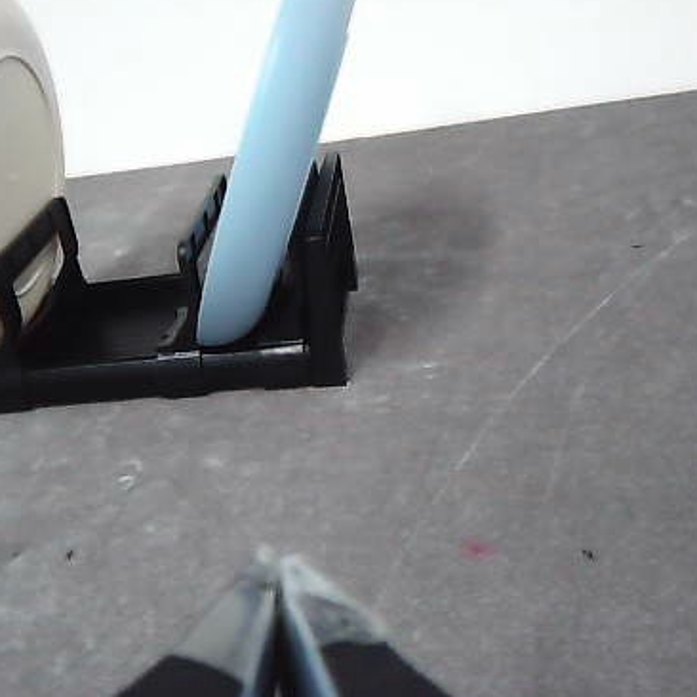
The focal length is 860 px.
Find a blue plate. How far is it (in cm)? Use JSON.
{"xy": [305, 52], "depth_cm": 32.0}
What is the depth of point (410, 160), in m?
0.668
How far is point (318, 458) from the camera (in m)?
0.368
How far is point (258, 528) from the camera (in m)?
0.336
